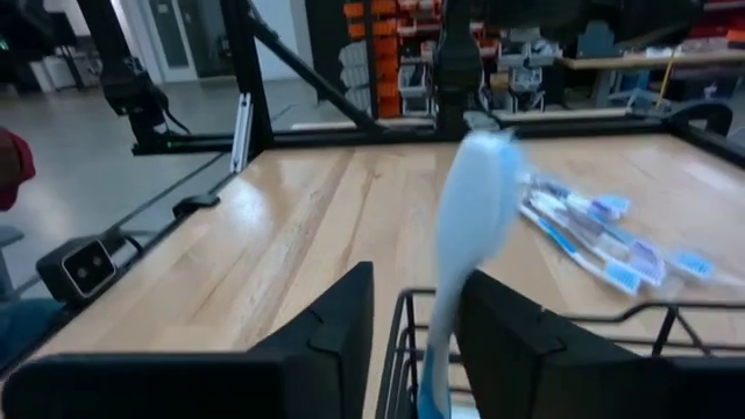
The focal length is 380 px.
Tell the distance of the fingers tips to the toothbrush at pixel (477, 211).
32mm
